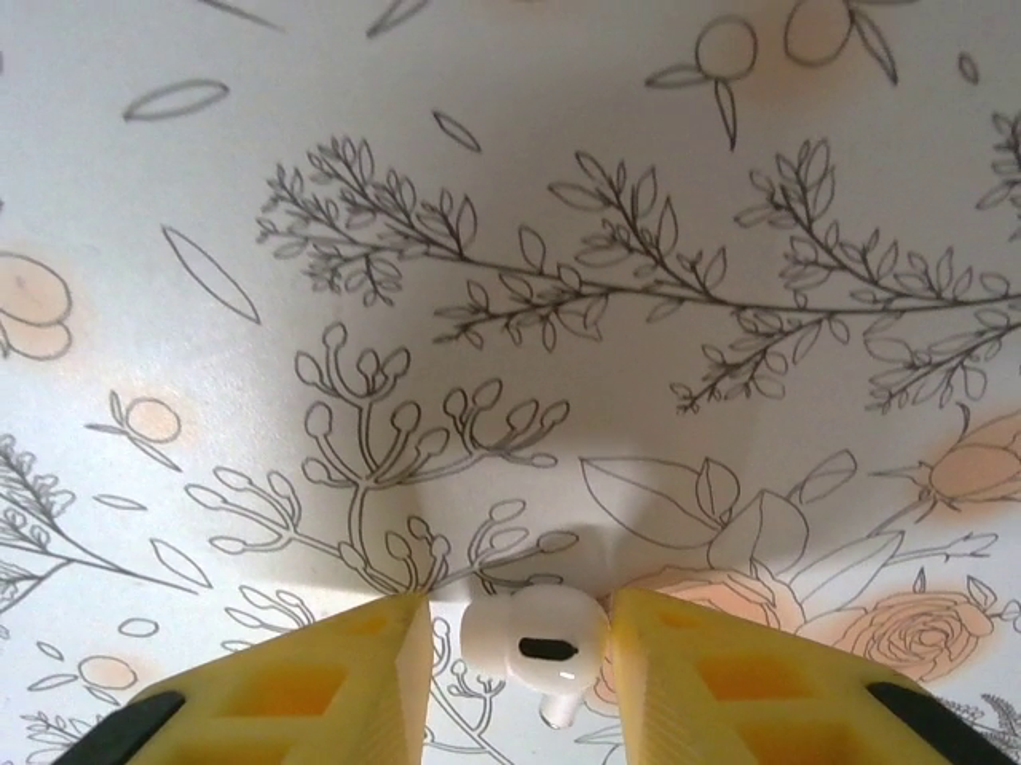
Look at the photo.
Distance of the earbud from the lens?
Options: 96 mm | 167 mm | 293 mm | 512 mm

96 mm

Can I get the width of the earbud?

23 mm

